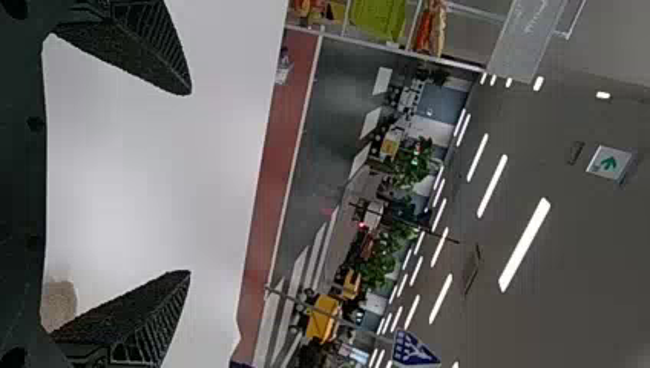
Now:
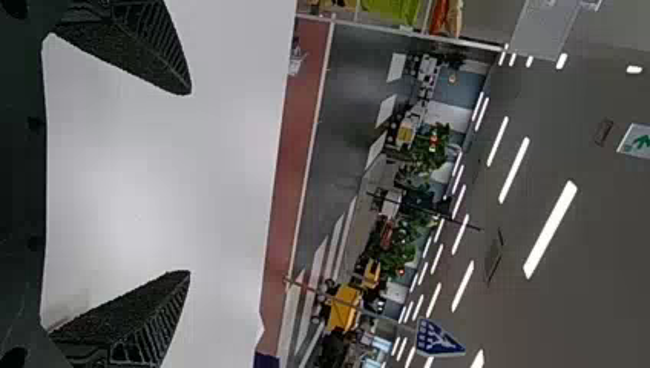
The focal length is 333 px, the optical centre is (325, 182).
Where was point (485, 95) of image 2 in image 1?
[467, 112]
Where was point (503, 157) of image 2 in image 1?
[482, 172]
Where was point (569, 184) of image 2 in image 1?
[543, 201]
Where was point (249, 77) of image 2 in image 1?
[237, 85]
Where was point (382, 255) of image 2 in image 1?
[362, 265]
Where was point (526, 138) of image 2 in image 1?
[504, 156]
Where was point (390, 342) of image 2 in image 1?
[367, 354]
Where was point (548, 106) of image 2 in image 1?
[525, 125]
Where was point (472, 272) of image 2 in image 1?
[450, 284]
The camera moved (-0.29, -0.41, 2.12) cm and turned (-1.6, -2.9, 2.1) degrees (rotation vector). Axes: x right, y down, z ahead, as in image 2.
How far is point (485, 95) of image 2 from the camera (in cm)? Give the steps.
Same point in image 1: (467, 112)
Lens distortion: small
Corrected for the turn = (467, 112) rotated by (1.6, 2.9, -2.1) degrees = (485, 95)
Shift in x = 485 - 485 = 0 px, too small to triangulate
Depth ≈ 863.8 cm
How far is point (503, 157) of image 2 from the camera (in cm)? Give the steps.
Same point in image 1: (482, 172)
Lens distortion: small
Corrected for the turn = (482, 172) rotated by (1.6, 2.9, -2.1) degrees = (503, 156)
Shift in y = 156 - 157 = -1 px, too small to triangulate
Depth ≈ 679.0 cm
